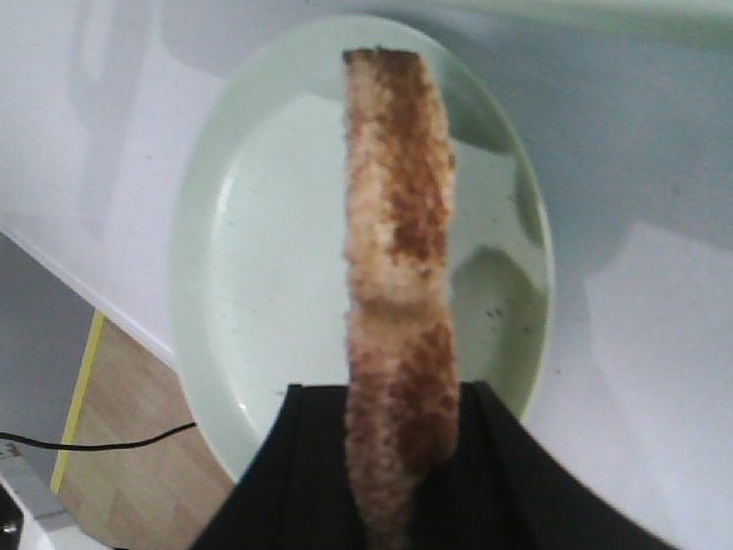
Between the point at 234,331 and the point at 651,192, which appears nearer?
the point at 651,192

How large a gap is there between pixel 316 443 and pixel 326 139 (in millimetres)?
165

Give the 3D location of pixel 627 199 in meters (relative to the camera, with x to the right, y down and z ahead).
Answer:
(0.078, -0.023, 0.185)

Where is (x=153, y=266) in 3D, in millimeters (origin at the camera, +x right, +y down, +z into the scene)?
(-115, -5, 339)

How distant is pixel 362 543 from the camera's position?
0.312 ft

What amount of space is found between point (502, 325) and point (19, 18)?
416mm

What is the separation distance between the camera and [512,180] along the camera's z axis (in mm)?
200

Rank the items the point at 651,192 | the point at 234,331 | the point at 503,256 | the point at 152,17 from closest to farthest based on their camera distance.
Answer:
the point at 651,192 < the point at 503,256 < the point at 234,331 < the point at 152,17

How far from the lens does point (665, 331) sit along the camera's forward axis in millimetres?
180

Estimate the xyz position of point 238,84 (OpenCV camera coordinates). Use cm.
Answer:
(-5.4, -8.0, 26.2)

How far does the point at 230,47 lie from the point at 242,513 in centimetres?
25.3

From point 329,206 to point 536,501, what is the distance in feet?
0.581

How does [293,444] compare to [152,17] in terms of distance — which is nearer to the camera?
[293,444]

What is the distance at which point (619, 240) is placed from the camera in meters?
0.186

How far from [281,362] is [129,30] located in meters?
0.214

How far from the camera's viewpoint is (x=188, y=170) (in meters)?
0.281

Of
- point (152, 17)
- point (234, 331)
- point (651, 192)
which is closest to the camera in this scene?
point (651, 192)

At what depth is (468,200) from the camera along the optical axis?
21.1 centimetres

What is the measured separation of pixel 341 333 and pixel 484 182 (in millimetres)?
84

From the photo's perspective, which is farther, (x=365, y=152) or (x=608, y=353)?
(x=608, y=353)

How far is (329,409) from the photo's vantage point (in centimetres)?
11.9

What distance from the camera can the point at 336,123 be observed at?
24.8cm

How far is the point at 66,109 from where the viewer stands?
395 millimetres
